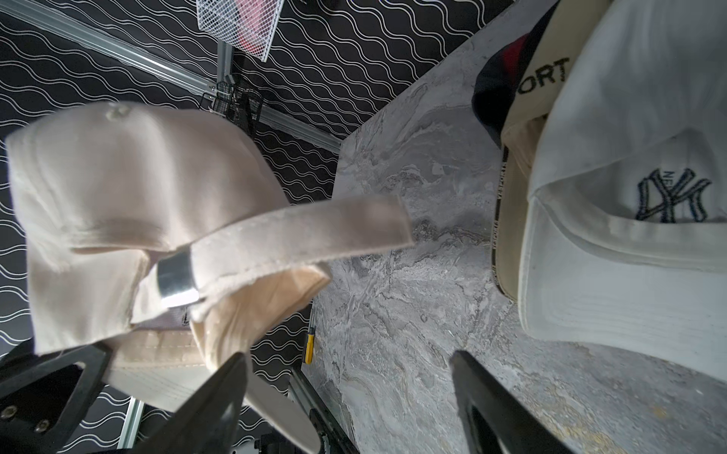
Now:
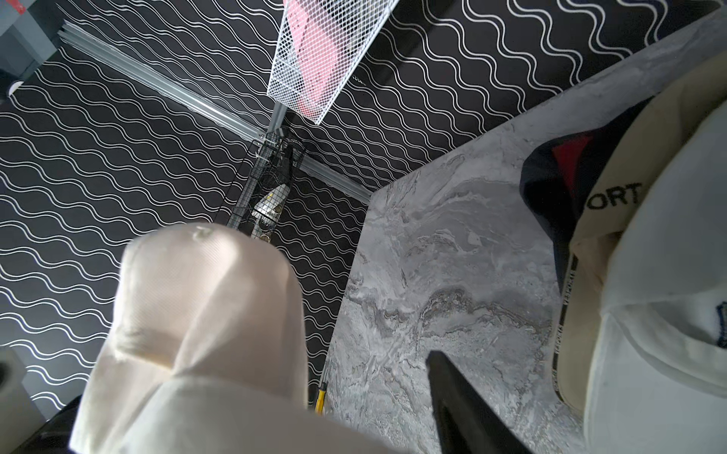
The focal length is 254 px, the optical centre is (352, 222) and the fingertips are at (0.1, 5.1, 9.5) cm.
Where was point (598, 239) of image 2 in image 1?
[527, 124]
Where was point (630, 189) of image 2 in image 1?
[558, 66]
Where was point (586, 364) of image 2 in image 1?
[518, 252]
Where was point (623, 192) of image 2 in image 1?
[551, 70]
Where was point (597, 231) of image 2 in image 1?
[525, 116]
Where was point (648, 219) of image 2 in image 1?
[570, 93]
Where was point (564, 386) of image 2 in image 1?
[503, 279]
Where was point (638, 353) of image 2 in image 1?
[564, 234]
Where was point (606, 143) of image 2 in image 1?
[544, 28]
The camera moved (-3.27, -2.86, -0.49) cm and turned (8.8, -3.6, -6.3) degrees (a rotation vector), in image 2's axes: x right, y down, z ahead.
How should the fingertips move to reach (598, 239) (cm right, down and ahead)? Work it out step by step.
Match in image 1: (527, 124)
Lens distortion: small, but non-square pixels can throw off triangulation
Depth: about 15.5 cm
Right of the camera = (x - centre x) * depth / focal length = (598 - 352) * 15.5 / 254 = 15.0 cm
Down from the camera = (y - centre y) * depth / focal length = (239 - 222) * 15.5 / 254 = 1.0 cm
Offset = (right, down, depth) - fingertips = (15.0, 1.0, 15.5) - (0.1, 5.1, 9.5) = (14.9, -4.1, 6.0) cm
If I closed now, would that point be between the fingertips? no
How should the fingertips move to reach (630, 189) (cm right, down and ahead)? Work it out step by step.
Match in image 1: (558, 66)
Lens distortion: small, but non-square pixels can throw off triangulation
Depth: about 15.1 cm
Right of the camera: about 16.6 cm
Down from the camera: about -1.8 cm
Offset = (right, down, depth) - fingertips = (16.6, -1.8, 15.1) - (0.1, 5.1, 9.5) = (16.5, -6.9, 5.6) cm
If I closed now, would that point be between the fingertips? no
